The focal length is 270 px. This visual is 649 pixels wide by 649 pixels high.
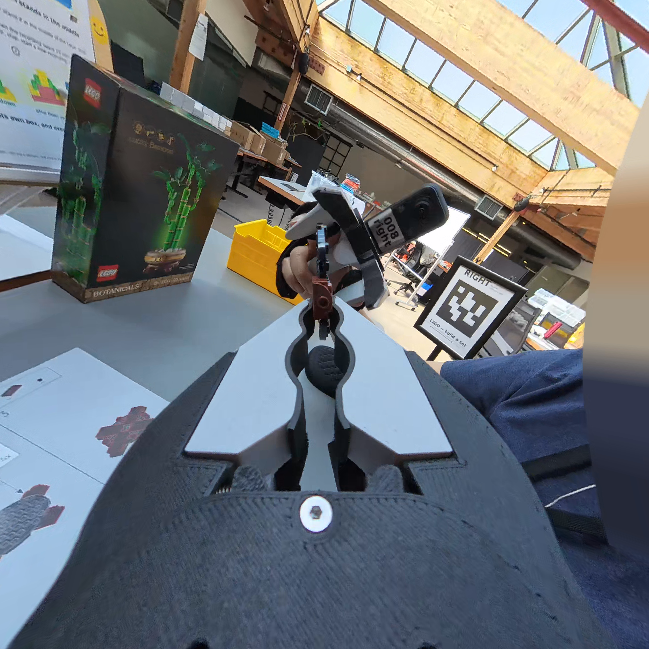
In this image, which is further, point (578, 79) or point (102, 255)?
point (578, 79)

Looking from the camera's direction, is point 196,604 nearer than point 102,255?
Yes

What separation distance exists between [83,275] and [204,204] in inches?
7.67

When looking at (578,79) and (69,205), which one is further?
(578,79)

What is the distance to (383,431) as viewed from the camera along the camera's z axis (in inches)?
2.70

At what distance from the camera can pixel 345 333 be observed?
105 millimetres

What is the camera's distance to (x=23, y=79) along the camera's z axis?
28.1 cm

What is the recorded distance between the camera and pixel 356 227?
0.257 m

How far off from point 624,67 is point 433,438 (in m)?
7.341

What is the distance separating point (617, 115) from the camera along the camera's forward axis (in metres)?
3.327

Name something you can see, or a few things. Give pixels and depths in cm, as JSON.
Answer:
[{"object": "black round plate", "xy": [322, 253], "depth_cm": 13.0}, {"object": "grey table", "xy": [158, 333], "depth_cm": 38.5}, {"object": "reddish-brown brick", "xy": [322, 298], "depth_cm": 12.1}, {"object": "yellow bin", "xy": [260, 253], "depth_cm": 62.1}, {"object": "dark set box", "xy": [140, 189], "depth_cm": 33.0}, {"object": "framed sign", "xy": [470, 309], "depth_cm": 93.3}]

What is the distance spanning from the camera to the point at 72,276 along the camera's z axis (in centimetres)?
35.2

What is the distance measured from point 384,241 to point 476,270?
75.3cm

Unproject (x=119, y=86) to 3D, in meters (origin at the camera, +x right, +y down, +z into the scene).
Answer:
(-0.190, -0.222, 0.253)

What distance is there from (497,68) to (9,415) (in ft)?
16.431

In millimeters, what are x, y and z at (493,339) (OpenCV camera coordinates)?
(1651, 147, 2668)

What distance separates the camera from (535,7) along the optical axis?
3.805m

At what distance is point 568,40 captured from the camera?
4132mm
